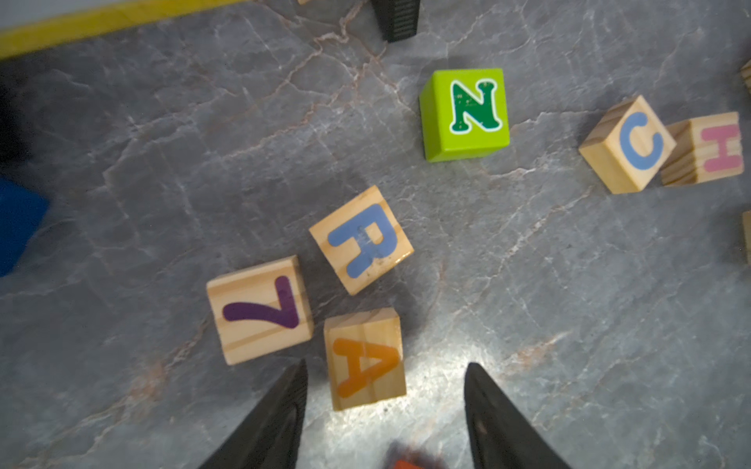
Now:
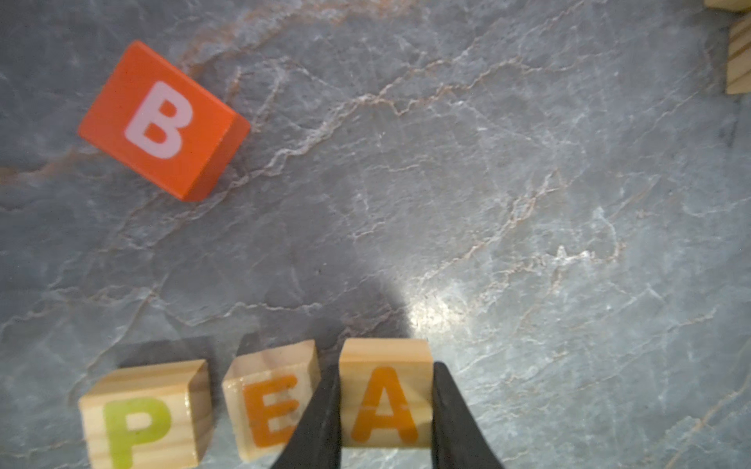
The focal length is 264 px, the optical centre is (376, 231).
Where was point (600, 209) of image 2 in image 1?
[704, 438]
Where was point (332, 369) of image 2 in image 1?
on the gripper
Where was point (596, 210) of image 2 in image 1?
[701, 439]
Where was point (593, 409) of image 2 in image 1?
out of view
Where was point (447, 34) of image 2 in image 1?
[571, 363]
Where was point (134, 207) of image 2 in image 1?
out of view
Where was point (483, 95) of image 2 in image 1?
[602, 393]
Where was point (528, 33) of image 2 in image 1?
[626, 338]
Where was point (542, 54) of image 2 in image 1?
[638, 348]
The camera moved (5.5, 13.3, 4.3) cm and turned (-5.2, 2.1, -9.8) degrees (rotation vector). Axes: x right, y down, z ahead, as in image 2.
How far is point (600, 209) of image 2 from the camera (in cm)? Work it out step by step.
Same point in image 1: (704, 438)
Lens distortion: small, but non-square pixels can throw off triangulation
Estimated depth ≈ 12.1 cm
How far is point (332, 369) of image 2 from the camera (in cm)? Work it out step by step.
Same point in image 1: it moves with the camera, so can't triangulate
Estimated depth ≈ 8.8 cm
